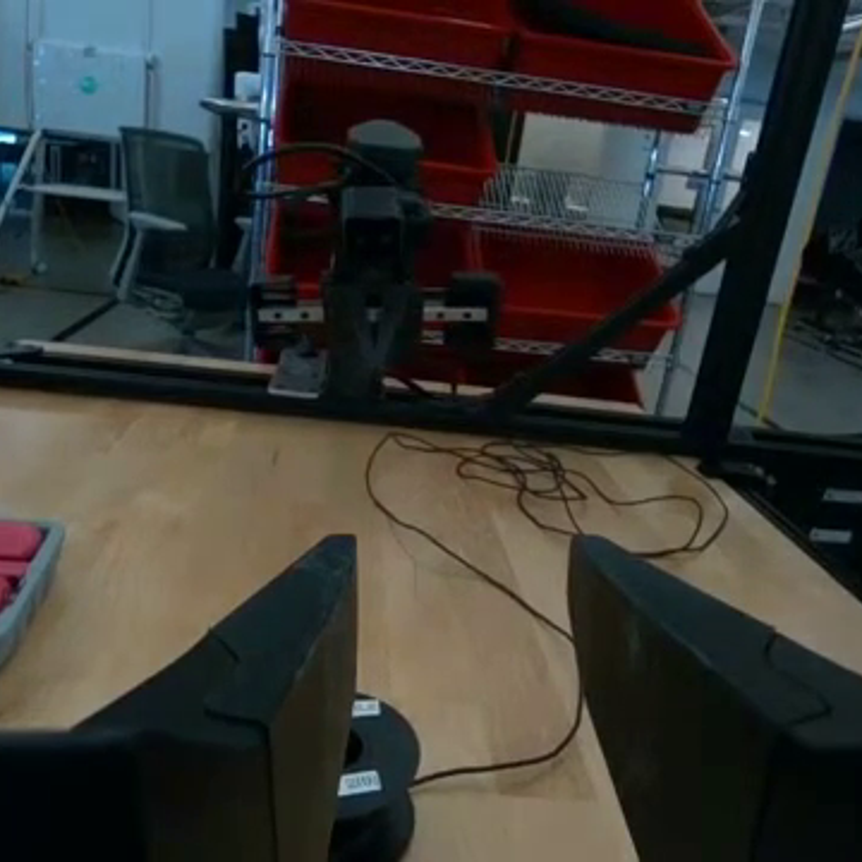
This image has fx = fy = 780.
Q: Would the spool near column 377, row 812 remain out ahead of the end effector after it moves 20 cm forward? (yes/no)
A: No.
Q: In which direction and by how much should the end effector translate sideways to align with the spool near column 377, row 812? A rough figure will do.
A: Left: 0.02 m.
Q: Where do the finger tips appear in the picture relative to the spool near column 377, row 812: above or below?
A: Above.
